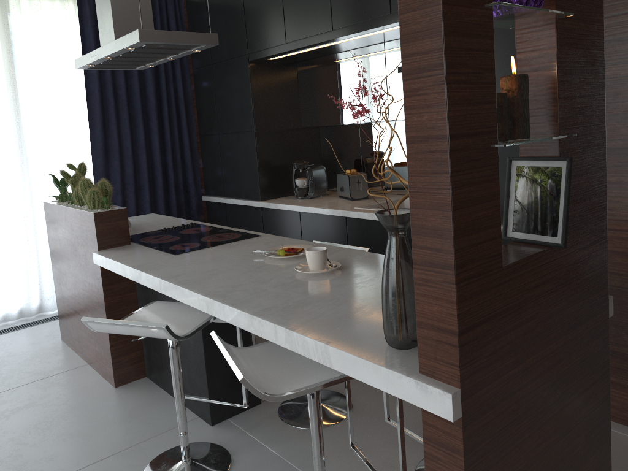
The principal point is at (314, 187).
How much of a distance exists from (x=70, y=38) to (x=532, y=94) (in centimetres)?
399

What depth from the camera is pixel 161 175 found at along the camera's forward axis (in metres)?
4.80

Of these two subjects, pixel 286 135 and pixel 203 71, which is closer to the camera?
pixel 286 135

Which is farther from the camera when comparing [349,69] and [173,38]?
[349,69]

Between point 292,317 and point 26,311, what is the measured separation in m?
3.46

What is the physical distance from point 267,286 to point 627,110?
59.9 inches

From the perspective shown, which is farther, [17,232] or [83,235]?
[17,232]

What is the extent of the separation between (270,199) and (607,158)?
8.97 ft

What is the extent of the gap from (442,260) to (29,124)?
4022 millimetres

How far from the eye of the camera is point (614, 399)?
2254 mm

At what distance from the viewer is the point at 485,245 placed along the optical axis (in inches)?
45.6

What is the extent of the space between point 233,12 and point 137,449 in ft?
10.5

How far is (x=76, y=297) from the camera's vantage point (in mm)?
3283

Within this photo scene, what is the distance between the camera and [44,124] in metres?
4.30

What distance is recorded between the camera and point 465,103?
3.59 ft

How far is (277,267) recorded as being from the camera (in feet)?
7.28

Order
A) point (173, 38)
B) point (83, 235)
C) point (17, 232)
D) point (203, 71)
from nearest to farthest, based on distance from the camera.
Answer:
1. point (173, 38)
2. point (83, 235)
3. point (17, 232)
4. point (203, 71)

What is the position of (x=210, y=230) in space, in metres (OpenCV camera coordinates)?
(-0.61, 0.26, 3.17)

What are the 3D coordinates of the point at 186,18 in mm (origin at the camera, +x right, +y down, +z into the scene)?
(-1164, -1533, 4931)

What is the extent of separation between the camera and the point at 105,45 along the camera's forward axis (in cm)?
301

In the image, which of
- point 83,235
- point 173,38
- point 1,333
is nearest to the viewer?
point 173,38

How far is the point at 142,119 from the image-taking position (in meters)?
4.68

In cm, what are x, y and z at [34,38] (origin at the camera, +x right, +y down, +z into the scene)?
(-218, -115, 421)
